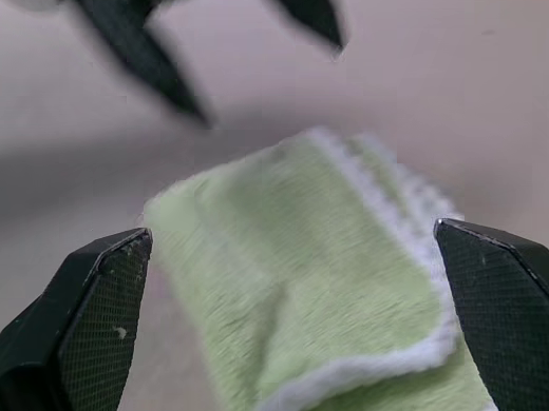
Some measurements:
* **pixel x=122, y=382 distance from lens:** 8cm
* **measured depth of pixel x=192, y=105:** 15cm
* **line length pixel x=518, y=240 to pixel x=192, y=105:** 11cm
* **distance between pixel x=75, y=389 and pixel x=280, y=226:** 15cm
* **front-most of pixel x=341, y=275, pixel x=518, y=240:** pixel x=518, y=240
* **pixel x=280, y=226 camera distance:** 20cm
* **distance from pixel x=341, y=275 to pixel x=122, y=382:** 12cm
